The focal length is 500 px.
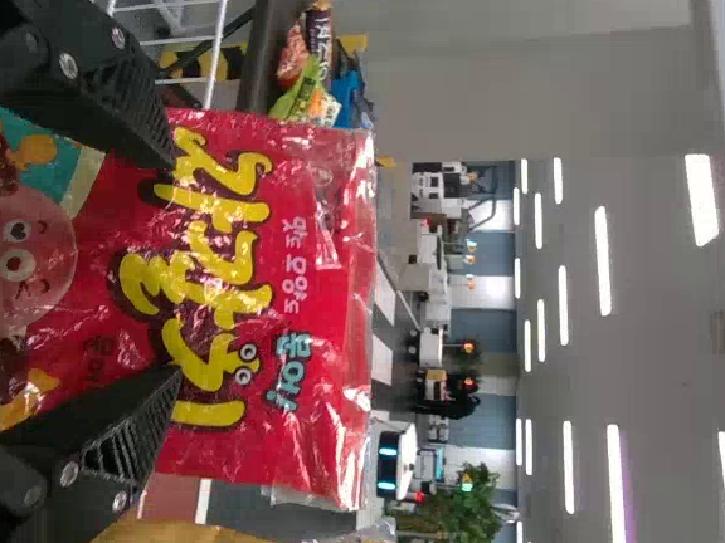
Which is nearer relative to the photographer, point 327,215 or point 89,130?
point 89,130

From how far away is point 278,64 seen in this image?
108.1 centimetres

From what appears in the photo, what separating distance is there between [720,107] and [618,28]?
5.379 ft

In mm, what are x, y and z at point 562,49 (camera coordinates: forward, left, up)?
(1624, -661, 739)

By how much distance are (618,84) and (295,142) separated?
1.893 metres

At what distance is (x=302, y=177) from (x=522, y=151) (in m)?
2.155

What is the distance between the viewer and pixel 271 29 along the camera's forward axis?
1058 mm

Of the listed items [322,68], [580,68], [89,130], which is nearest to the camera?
[89,130]

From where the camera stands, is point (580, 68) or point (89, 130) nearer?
point (89, 130)

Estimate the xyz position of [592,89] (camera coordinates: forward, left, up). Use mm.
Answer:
(1760, -823, 654)

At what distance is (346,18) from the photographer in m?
1.697

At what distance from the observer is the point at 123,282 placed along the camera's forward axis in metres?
0.173

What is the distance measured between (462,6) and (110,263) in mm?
1725

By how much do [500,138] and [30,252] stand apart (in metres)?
2.122

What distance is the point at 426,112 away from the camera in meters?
2.003

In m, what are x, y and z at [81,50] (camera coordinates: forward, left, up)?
(0.111, 0.064, 0.050)

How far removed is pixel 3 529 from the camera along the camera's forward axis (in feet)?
0.296

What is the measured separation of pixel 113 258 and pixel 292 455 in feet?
0.307

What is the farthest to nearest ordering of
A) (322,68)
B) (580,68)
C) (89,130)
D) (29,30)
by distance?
(580,68) → (322,68) → (89,130) → (29,30)

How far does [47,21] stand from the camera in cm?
10.0

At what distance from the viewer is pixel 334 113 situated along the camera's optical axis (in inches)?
47.50

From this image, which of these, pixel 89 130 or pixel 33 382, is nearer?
pixel 89 130

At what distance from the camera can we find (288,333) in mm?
181
